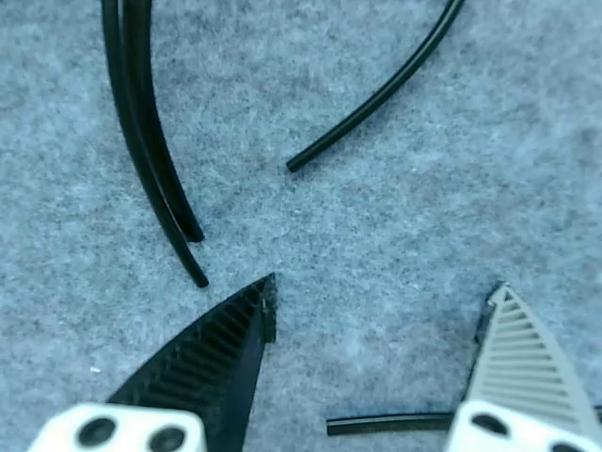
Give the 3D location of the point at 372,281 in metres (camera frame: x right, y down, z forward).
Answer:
(0.020, 0.015, 0.117)

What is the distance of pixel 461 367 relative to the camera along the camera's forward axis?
4.70 inches

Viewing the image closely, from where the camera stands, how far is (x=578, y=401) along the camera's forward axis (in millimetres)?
78

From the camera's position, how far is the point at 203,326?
10.1 cm

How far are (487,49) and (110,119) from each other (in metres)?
0.098

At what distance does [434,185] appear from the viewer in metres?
0.109

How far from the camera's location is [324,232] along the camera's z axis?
0.380ft

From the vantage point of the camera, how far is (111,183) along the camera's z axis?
120mm

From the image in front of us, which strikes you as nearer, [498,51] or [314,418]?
[498,51]

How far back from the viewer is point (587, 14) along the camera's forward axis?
0.097 m

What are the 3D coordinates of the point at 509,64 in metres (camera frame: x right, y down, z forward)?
(0.050, -0.038, 0.101)

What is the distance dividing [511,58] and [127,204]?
10.7 cm

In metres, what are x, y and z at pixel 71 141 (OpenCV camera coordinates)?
(-0.063, -0.023, 0.119)

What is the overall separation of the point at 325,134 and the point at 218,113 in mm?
29

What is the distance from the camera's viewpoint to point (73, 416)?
0.236 ft

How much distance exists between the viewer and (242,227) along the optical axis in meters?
0.119

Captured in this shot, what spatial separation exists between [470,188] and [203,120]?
72 millimetres

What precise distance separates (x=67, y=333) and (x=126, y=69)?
0.281 ft

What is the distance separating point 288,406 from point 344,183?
0.227 ft

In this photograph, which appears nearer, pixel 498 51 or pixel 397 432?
pixel 498 51
